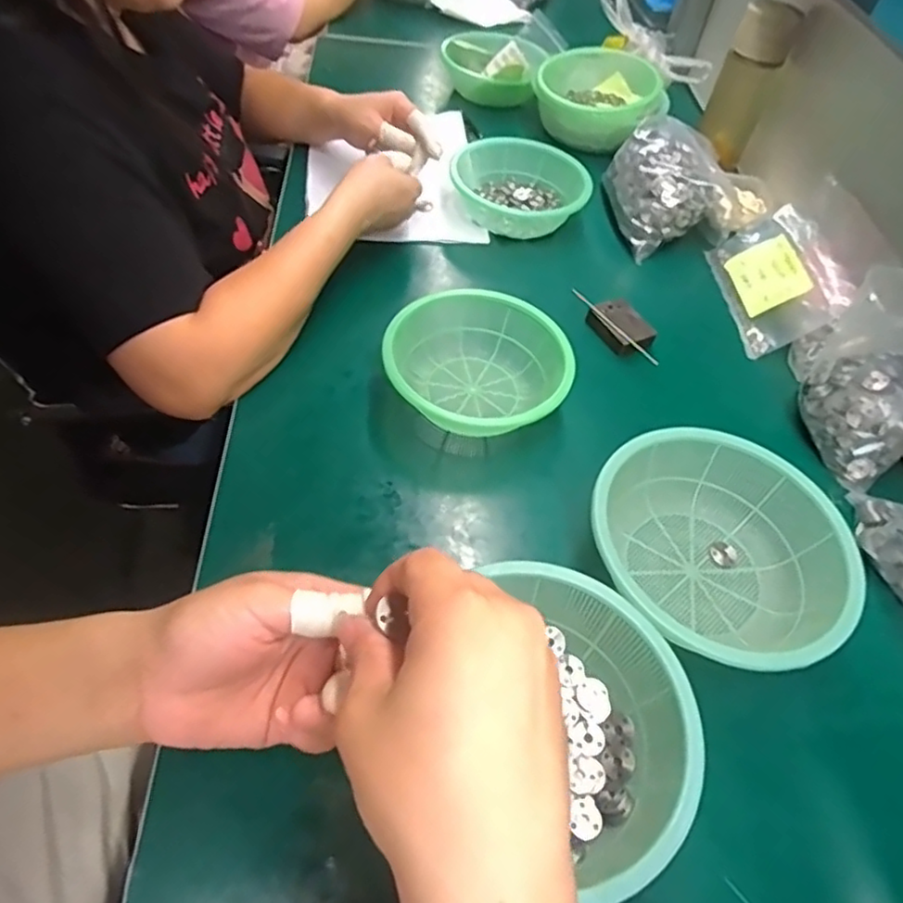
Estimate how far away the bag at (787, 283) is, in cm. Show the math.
Edge pixels: (743, 349), (852, 286)
Real size ≈ 13.9 cm
Apparent size = √((852 − 743)² + (349 − 286)²) = 126 px
Focal length ≈ 640 px
Distance from the camera = focal length × real size ÷ apparent size = 640 × 13.9 ÷ 126 = 70.6 cm
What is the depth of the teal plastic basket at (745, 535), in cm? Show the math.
Edge pixels: (596, 547), (858, 547)
Real size ≈ 19.6 cm
Apparent size = 858 − 596 = 262 px
Distance from the camera = focal length × real size ÷ apparent size = 640 × 19.6 ÷ 262 = 47.9 cm
